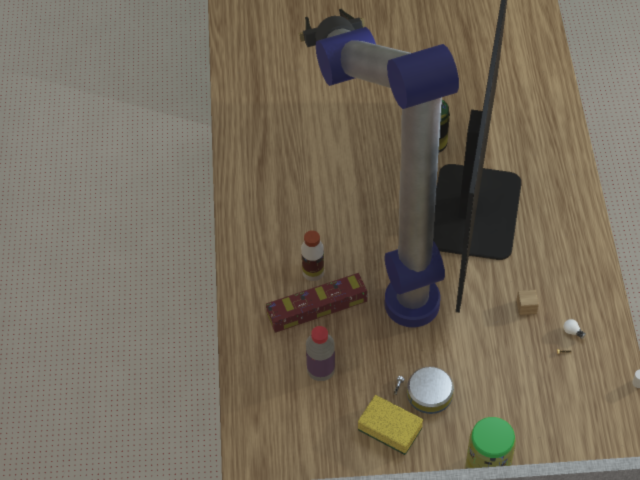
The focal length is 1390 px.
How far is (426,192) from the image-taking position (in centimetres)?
236.5

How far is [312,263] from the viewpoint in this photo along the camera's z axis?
8.790 ft

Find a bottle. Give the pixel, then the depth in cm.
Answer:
(312,256), 266.1 cm

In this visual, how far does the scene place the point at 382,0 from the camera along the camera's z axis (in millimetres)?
3171

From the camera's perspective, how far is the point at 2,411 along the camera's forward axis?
3633mm

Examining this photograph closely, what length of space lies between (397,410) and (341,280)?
29.8 cm

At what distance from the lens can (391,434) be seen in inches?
98.17

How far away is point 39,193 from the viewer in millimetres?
4047

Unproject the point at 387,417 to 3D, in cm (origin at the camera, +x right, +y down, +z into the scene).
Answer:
(12.2, 32.1, 251.3)

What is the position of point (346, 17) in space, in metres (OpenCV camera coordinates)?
(0.049, -0.415, 2.597)

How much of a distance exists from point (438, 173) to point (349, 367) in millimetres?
498

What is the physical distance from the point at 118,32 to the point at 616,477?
2.727 meters

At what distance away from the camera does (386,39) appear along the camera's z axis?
3101 mm

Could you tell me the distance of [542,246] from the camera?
108.93 inches

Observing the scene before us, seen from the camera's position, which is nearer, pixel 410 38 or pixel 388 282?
pixel 388 282

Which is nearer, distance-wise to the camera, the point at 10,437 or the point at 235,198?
the point at 235,198

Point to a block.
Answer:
(527,302)

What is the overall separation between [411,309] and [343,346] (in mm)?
147

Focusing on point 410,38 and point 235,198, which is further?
point 410,38
